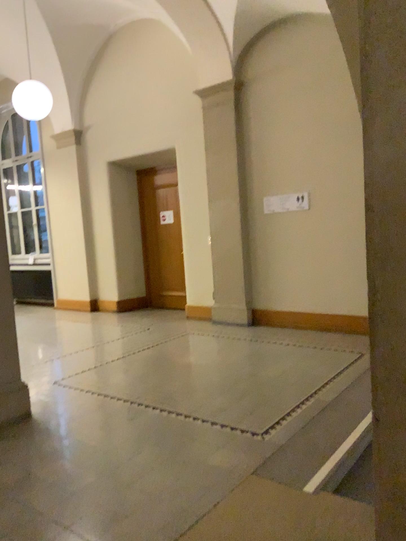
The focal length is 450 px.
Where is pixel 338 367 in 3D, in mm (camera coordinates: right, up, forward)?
(1250, -947, 4117)

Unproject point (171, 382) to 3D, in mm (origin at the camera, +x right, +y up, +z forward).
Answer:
(-273, -1049, 3988)

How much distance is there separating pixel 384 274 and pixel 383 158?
12.0 inches

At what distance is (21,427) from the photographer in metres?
3.28

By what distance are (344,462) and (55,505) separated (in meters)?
1.60

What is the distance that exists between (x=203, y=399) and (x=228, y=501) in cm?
137

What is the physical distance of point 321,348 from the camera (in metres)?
4.91

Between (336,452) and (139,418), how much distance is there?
141 cm

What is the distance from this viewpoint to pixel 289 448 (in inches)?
106

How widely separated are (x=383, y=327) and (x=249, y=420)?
7.12 feet

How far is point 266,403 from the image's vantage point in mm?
3453

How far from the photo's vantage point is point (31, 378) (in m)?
4.25

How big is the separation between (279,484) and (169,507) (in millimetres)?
592

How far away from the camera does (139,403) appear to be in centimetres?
355

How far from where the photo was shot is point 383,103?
1.18 meters

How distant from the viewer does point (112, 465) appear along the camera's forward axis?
2643mm

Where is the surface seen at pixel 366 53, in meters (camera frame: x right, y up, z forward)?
(0.45, 0.58, 1.24)

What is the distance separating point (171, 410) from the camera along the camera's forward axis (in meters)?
3.40
